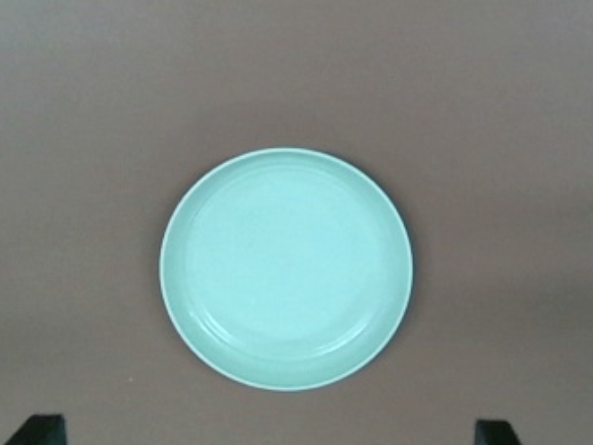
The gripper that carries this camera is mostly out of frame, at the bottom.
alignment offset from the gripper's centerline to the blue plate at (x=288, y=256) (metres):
left: 0.013, down: 0.045
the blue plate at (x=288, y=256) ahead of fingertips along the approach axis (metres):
0.395
